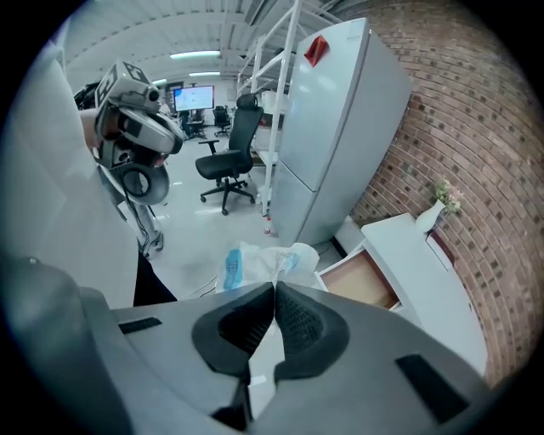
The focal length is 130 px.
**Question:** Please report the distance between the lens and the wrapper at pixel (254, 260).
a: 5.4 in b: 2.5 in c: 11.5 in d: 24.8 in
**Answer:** a

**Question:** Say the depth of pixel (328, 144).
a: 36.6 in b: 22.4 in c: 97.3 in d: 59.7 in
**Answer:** b

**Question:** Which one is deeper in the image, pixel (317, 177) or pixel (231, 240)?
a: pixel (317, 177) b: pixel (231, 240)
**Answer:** b

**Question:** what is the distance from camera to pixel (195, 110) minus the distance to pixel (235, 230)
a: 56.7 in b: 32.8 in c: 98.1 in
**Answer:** c

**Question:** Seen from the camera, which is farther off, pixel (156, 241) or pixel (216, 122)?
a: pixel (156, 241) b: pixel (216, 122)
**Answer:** b

